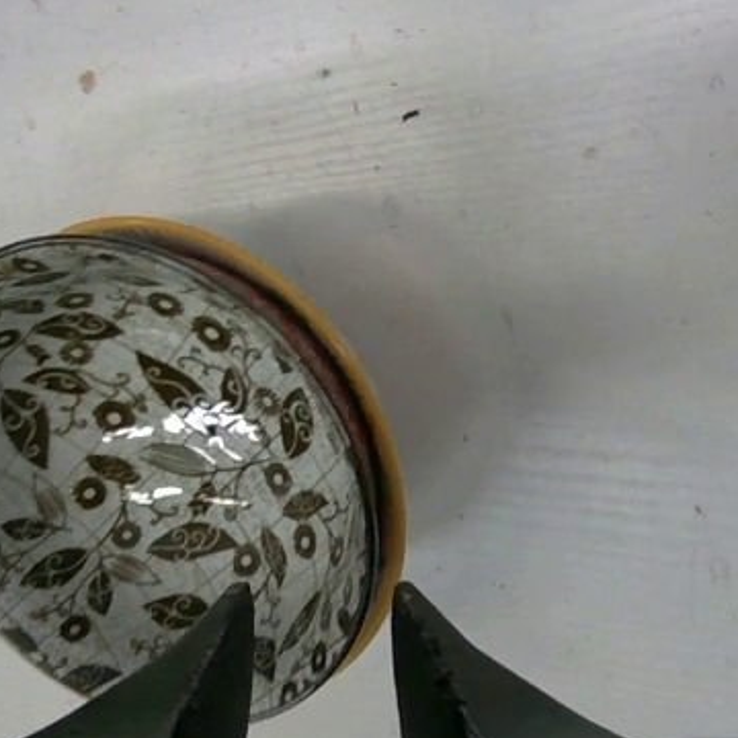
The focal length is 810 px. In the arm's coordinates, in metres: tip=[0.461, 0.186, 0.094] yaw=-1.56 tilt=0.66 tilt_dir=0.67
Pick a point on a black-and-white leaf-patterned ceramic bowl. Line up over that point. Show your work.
Black-and-white leaf-patterned ceramic bowl: pixel (140, 435)
Spot straight below the gripper: (353, 552)
Gap right in the picture: about -0.079 m
Gap up in the picture: about 0.003 m
Picture right, in the arm's axes = (cos(yaw), sin(yaw)) = (cos(-1.56), sin(-1.56)) = (0.011, -1.000)
Picture up, in the arm's axes = (-sin(yaw), cos(yaw)) = (1.000, 0.011)
Move = gap right * picture right + gap up * picture up = -0.079 * (0.011, -1.000) + 0.003 * (1.000, 0.011) = (0.002, 0.079) m
New position = tip + move = (0.461, 0.186) + (0.002, 0.079) = (0.463, 0.265) m
Length of the move = sqrt(0.002^2 + 0.079^2) = 0.079 m
Lined up before moving (within 0.02 m)? 0.079 >= 0.02, so no
